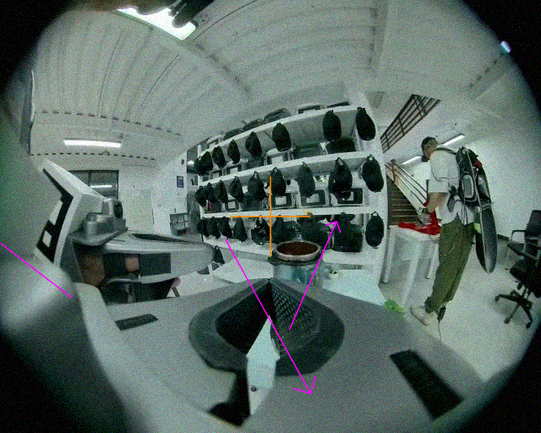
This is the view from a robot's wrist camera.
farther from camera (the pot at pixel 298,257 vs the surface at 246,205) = surface at 246,205
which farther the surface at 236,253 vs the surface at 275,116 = surface at 236,253
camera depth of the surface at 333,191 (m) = 0.87
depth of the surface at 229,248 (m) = 1.46
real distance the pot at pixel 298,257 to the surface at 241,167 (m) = 1.30
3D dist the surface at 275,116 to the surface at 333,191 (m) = 0.99
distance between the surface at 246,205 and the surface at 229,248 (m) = 0.54
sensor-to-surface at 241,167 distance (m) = 1.46
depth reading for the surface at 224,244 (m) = 1.50
